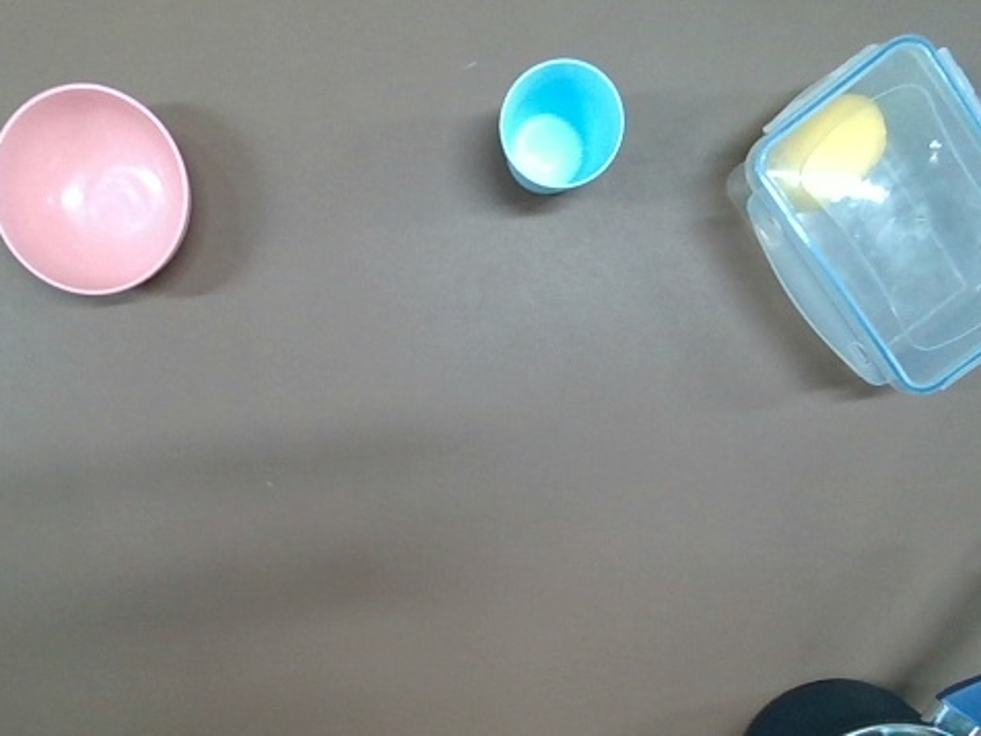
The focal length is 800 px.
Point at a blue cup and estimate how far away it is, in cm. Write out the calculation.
Pixel: (563, 112)
Opposite edges: (542, 65), (581, 184)
Apparent span = sqrt((581 - 542)**2 + (184 - 65)**2) = 125 px
True span ~ 8.4 cm
Depth = focal length * true span / apparent span = 800 * 8.4 / 125 = 53.8 cm
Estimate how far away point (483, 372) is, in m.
0.59
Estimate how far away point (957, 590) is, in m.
0.61
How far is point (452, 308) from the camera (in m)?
0.59
